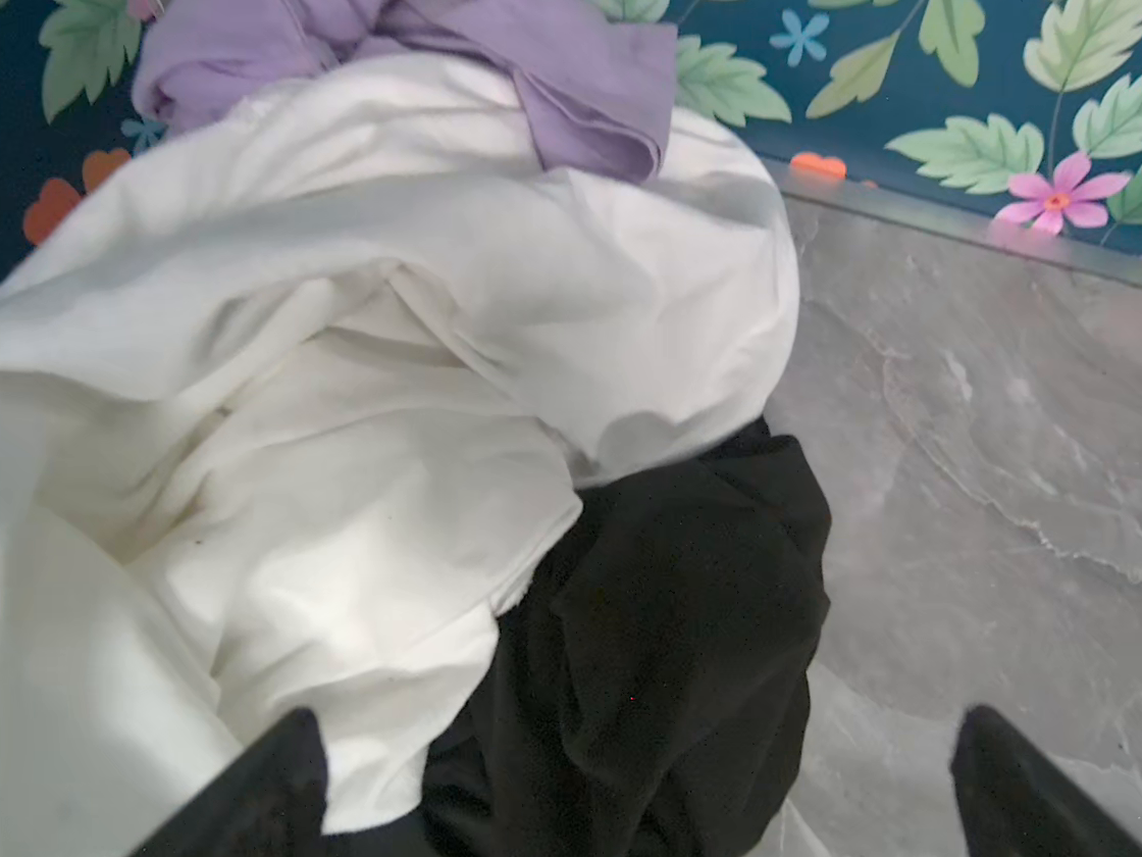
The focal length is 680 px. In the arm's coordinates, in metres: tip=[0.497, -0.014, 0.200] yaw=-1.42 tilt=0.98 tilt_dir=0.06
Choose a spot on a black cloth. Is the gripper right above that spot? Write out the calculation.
Black cloth: pixel (662, 587)
Going straight down, the gripper lands at: (598, 758)
Offset right in the image ≈ 0.017 m
Offset up in the image ≈ 0.040 m
Image right, in the arm's axes = (cos(yaw), sin(yaw)) = (cos(-1.42), sin(-1.42)) = (0.150, -0.989)
Image up, in the arm's axes = (-sin(yaw), cos(yaw)) = (0.989, 0.150)
Move = offset right * image right + offset up * image up = 0.017 * (0.150, -0.989) + 0.040 * (0.989, 0.150) = (0.042, -0.011) m
Goal = tip + move = (0.497, -0.014) + (0.042, -0.011) = (0.539, -0.025) m
Length of the move = sqrt(0.042^2 + (-0.011)^2) = 0.043 m
Lined up (within 0.02 m)? 0.043 >= 0.02, so no
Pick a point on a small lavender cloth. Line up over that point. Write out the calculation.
Small lavender cloth: pixel (364, 15)
Going straight down, the gripper lands at: (598, 758)
Offset right in the image ≈ -0.089 m
Offset up in the image ≈ 0.214 m
Image right, in the arm's axes = (cos(yaw), sin(yaw)) = (cos(-1.42), sin(-1.42)) = (0.150, -0.989)
Image up, in the arm's axes = (-sin(yaw), cos(yaw)) = (0.989, 0.150)
Move = offset right * image right + offset up * image up = -0.089 * (0.150, -0.989) + 0.214 * (0.989, 0.150) = (0.198, 0.120) m
Goal = tip + move = (0.497, -0.014) + (0.198, 0.120) = (0.695, 0.106) m
Length of the move = sqrt(0.198^2 + 0.120^2) = 0.232 m
Lined up to begin with (within 0.02 m)? 0.232 >= 0.02, so no
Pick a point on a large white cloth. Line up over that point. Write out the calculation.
Large white cloth: pixel (290, 374)
Going straight down, the gripper lands at: (598, 758)
Offset right in the image ≈ -0.086 m
Offset up in the image ≈ 0.086 m
Image right, in the arm's axes = (cos(yaw), sin(yaw)) = (cos(-1.42), sin(-1.42)) = (0.150, -0.989)
Image up, in the arm's axes = (-sin(yaw), cos(yaw)) = (0.989, 0.150)
Move = offset right * image right + offset up * image up = -0.086 * (0.150, -0.989) + 0.086 * (0.989, 0.150) = (0.072, 0.098) m
Goal = tip + move = (0.497, -0.014) + (0.072, 0.098) = (0.569, 0.084) m
Length of the move = sqrt(0.072^2 + 0.098^2) = 0.122 m
Lined up to begin with (within 0.02 m)? 0.122 >= 0.02, so no
